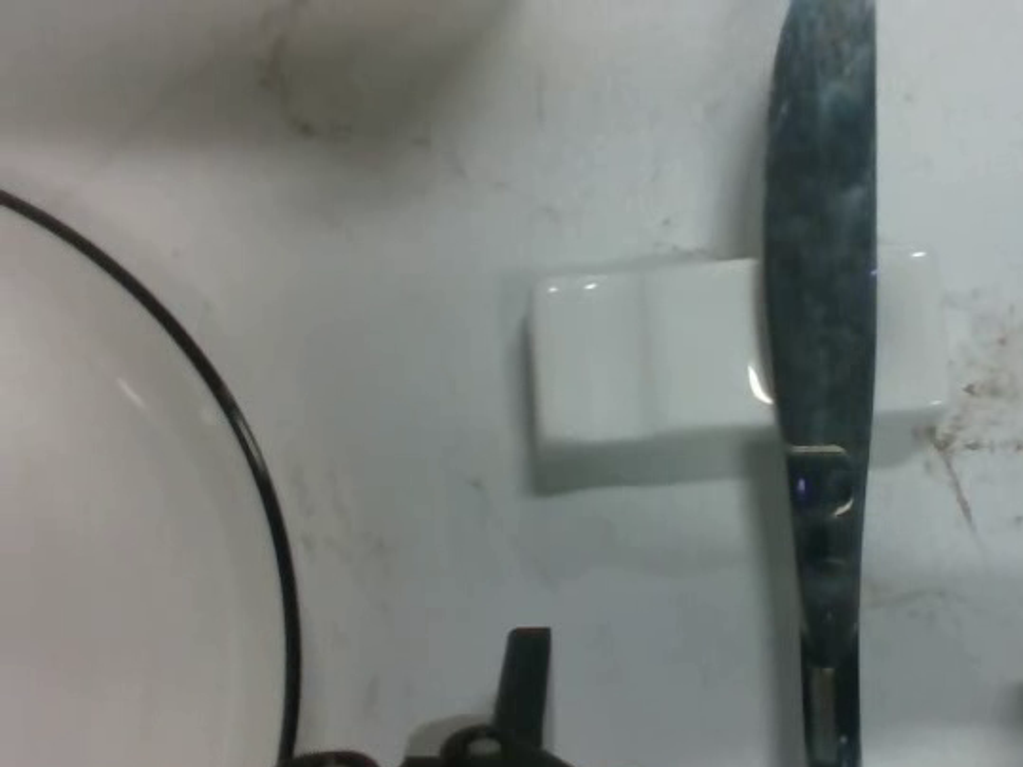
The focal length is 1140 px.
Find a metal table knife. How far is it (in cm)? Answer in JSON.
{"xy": [820, 198], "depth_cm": 19.0}
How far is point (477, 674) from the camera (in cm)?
20.5
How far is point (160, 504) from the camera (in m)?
0.207
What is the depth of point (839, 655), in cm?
19.6
